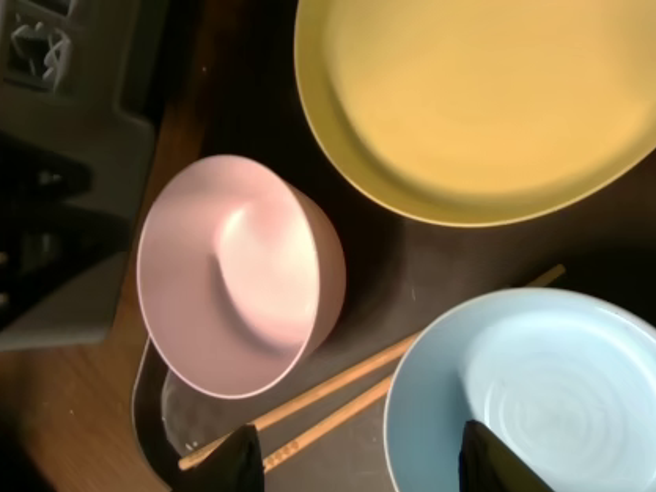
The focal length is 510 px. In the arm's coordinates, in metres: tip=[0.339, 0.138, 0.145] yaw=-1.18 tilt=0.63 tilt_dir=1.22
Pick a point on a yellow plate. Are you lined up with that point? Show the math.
Yellow plate: pixel (490, 104)
Where the gripper would land if lowered vertically: (510, 354)
Error right in the image ≈ -0.010 m
Error up in the image ≈ 0.111 m
Image right, in the arm's axes = (cos(yaw), sin(yaw)) = (cos(-1.18), sin(-1.18)) = (0.381, -0.925)
Image up, in the arm's axes = (-sin(yaw), cos(yaw)) = (0.925, 0.381)
Move = error right × image right + error up × image up = -0.010 × (0.381, -0.925) + 0.111 × (0.925, 0.381) = (0.099, 0.052) m
Goal = tip + move = (0.339, 0.138) + (0.099, 0.052) = (0.438, 0.190) m
Length of the move = √(0.099² + 0.052²) = 0.112 m
Lined up (within 0.02 m)? 0.112 ≥ 0.02, so no
